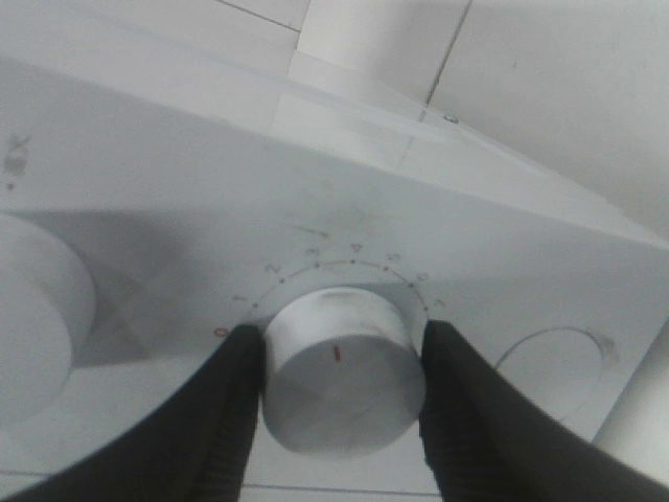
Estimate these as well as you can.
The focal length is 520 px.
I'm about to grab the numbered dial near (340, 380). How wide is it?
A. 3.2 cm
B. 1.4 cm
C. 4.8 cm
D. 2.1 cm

A

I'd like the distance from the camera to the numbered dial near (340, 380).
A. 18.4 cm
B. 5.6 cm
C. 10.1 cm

C

